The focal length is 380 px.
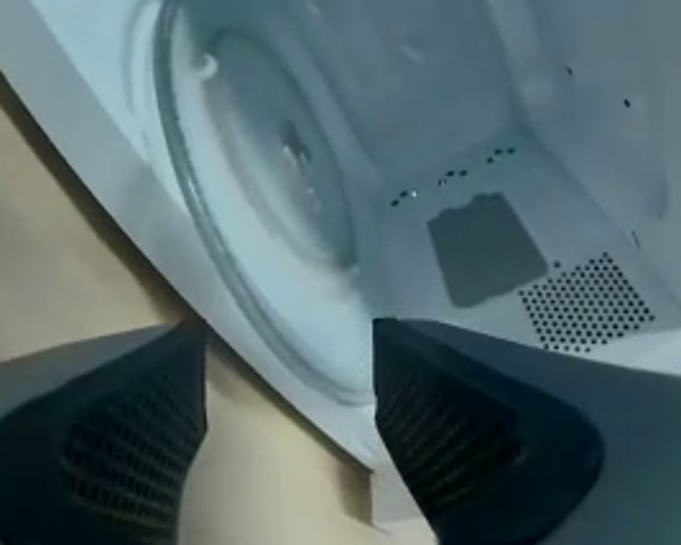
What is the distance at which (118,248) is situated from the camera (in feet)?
0.474

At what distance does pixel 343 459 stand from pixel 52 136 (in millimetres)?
264

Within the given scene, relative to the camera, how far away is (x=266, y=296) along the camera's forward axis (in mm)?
158

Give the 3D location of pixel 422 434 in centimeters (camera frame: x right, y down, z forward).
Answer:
(1.9, 3.9, 9.5)

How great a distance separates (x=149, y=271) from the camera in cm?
15.8

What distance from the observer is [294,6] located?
281mm

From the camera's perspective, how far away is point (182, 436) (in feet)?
0.330

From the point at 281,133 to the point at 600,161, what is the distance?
0.755ft

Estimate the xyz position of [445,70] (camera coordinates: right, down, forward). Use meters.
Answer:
(0.104, -0.183, 0.322)

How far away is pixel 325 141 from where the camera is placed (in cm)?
32.9

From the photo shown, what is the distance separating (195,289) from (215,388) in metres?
0.060

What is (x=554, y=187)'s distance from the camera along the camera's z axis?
295 mm

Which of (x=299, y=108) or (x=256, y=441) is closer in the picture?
(x=256, y=441)

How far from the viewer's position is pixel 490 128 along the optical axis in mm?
360

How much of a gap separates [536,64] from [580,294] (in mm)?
180

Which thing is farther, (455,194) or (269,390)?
(455,194)

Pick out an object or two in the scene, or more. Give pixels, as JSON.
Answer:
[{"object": "glass turntable plate", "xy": [258, 179]}]
